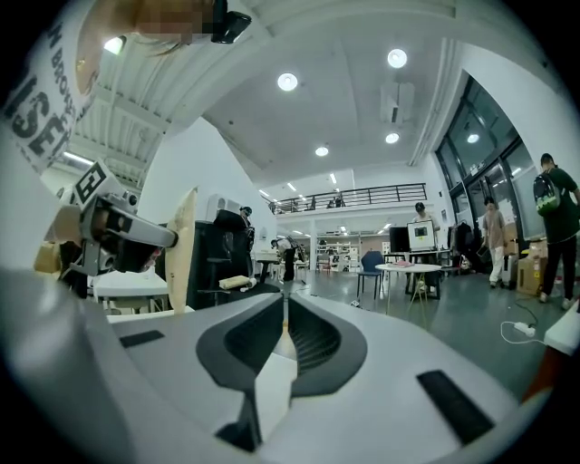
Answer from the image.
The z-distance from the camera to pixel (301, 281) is 3.6 metres.
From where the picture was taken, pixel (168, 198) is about 1.6 metres away.
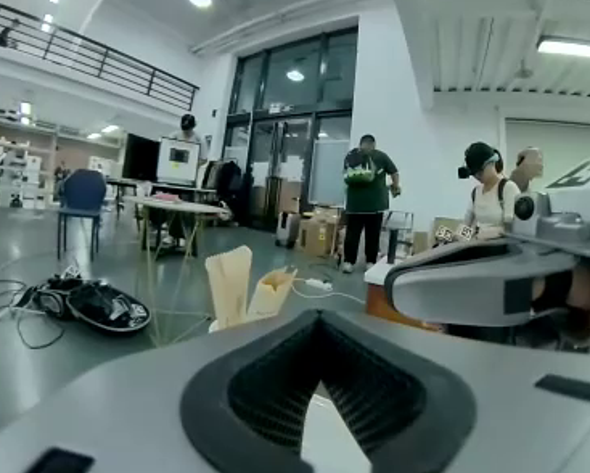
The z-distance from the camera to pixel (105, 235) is 2.9 metres.
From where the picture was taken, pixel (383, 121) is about 3.4 metres away.
